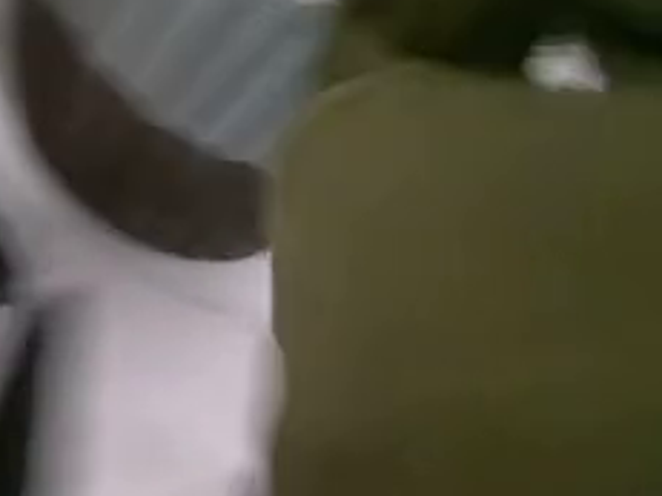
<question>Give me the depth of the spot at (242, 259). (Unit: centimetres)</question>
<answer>83.4 centimetres.</answer>
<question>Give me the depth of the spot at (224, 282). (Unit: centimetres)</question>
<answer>83.0 centimetres.</answer>
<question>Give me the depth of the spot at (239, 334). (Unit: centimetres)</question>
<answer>81.8 centimetres.</answer>
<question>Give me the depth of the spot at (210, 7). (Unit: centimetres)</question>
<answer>56.4 centimetres.</answer>
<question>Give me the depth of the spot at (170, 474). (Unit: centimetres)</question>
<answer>73.7 centimetres.</answer>
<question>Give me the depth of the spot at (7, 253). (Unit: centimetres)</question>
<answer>71.4 centimetres.</answer>
